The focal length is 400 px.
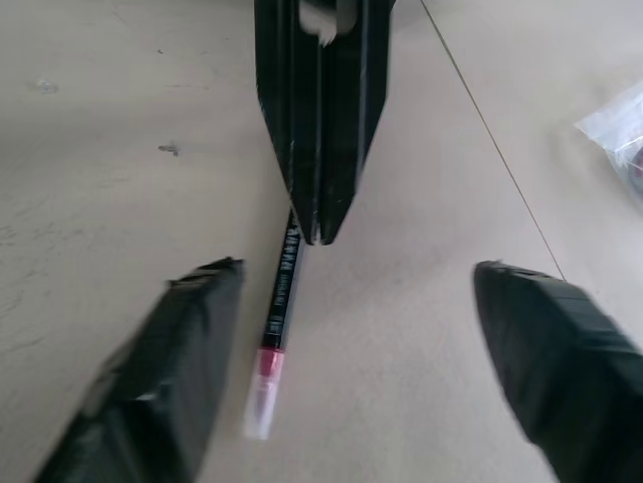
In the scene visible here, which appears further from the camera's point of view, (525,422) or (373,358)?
(373,358)

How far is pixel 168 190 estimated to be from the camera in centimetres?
16.4

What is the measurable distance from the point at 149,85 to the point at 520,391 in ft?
0.600

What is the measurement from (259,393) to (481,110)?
23.3cm

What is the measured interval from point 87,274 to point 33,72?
0.088 meters

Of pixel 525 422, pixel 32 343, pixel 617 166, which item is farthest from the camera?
pixel 617 166

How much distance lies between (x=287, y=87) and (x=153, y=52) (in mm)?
125

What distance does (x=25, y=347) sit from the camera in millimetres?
128

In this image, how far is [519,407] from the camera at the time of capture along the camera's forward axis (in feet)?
0.253

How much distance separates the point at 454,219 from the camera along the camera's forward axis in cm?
22.5

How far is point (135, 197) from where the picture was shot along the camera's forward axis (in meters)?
0.158

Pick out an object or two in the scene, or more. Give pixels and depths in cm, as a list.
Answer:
- pen [275, 331]: 16.2 cm

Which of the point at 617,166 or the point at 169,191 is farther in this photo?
the point at 617,166

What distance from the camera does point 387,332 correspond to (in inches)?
7.21

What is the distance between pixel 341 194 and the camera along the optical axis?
0.102 meters

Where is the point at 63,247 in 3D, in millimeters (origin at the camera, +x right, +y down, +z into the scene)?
(-93, 2, 143)

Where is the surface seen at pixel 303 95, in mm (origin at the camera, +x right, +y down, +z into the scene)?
(-3, -34, 92)

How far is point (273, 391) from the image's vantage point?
0.504 ft
